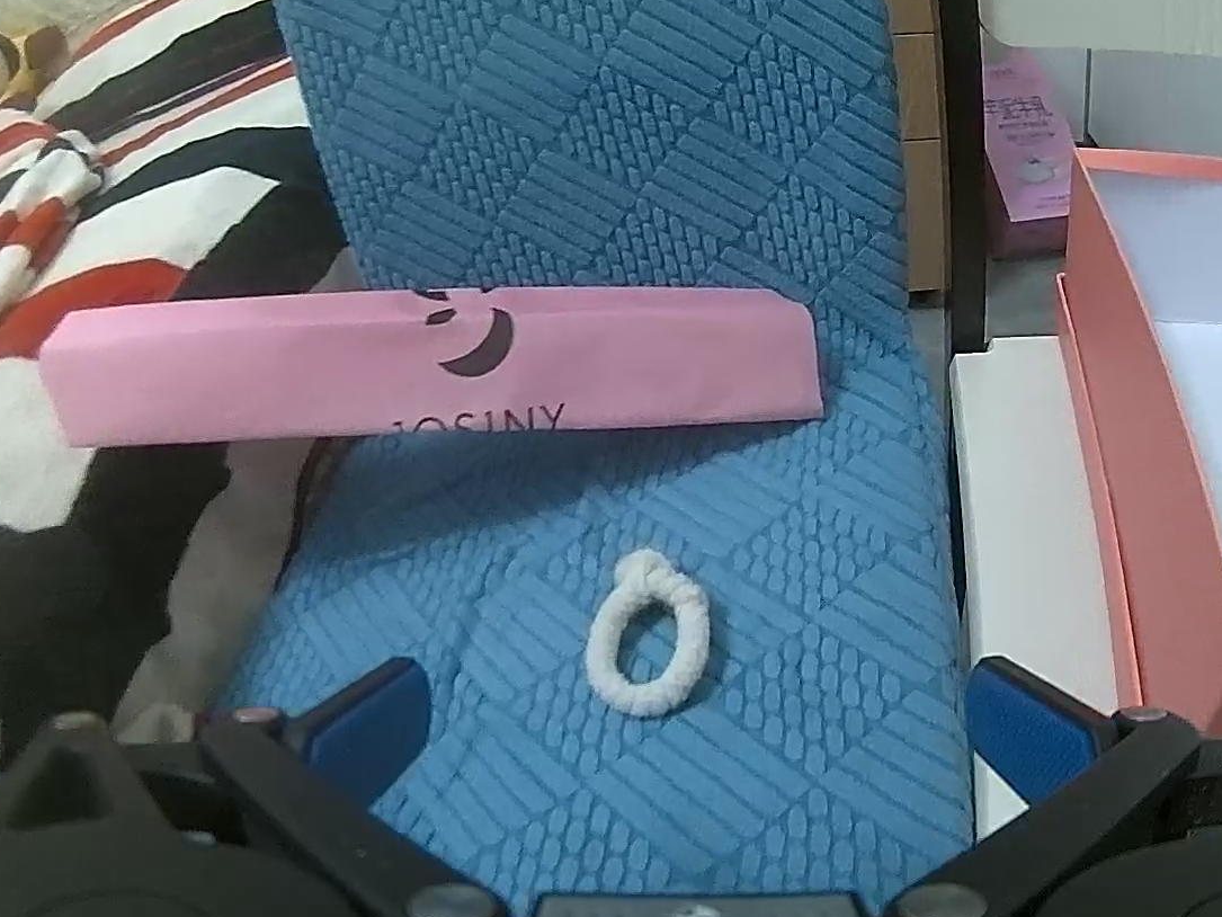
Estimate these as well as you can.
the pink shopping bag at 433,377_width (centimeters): 6
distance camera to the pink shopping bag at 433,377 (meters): 0.35
